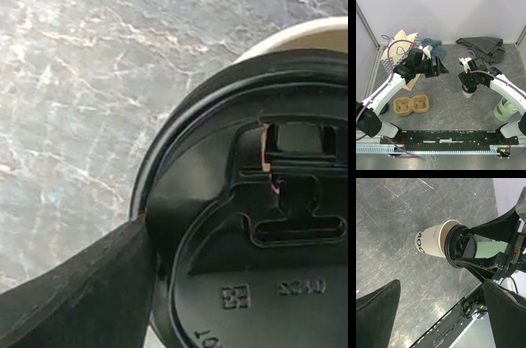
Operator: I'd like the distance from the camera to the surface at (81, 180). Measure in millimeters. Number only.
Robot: 309
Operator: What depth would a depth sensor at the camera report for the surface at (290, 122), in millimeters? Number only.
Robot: 136
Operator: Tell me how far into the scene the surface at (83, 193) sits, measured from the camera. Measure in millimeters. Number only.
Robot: 310
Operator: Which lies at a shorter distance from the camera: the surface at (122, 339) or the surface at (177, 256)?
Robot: surface at (122, 339)
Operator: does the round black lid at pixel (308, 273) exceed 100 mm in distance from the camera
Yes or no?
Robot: Yes
